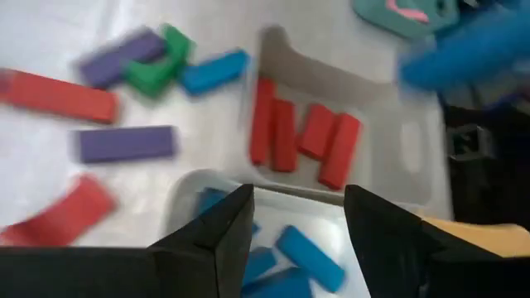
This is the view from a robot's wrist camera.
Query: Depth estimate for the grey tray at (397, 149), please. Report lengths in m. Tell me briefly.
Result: The grey tray at (397, 149) sits about 0.294 m away.
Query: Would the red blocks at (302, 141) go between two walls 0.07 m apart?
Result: yes
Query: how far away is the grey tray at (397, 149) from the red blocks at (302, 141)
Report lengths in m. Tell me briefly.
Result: About 0.107 m apart.
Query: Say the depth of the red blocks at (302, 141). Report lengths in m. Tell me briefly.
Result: Its depth is about 0.282 m.
